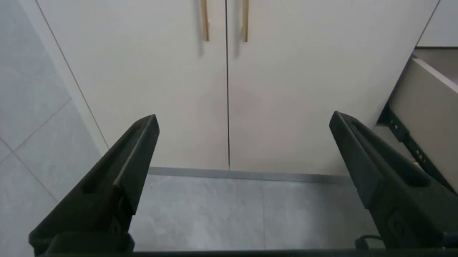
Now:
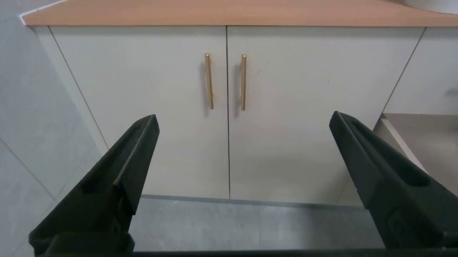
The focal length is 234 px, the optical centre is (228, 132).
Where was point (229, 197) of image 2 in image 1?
[228, 168]
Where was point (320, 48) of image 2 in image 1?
out of view
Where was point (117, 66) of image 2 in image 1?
out of view
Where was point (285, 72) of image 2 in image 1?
out of view
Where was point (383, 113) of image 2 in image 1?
[415, 50]
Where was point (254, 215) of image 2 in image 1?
[257, 191]
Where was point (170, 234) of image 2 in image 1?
[161, 211]
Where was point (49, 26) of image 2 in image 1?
out of view
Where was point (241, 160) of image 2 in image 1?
[242, 119]
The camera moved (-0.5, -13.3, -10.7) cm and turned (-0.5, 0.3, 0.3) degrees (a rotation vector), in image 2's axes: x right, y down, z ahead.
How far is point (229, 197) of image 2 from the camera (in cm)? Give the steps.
In image 1: (228, 168)
Lens distortion: small
With the camera's turn undone = (228, 168) rotated by (0.5, -0.3, -0.3) degrees = (227, 166)
Disparity in y = 166 - 197 = -31 px
Pixels from centre = 166 - 132 = 34 px
Depth = (focal length * move down - pixels from centre * move ahead) / disparity = (234 * (-13.3) - 34 * (-10.7)) / (-31) = (-3112.2 - (-363.8)) / (-31) = -2748.4 / (-31) = 88.7 cm
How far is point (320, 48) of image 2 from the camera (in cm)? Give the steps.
In image 1: out of view, so can't triangulate
Depth by eye: about 49.1 cm
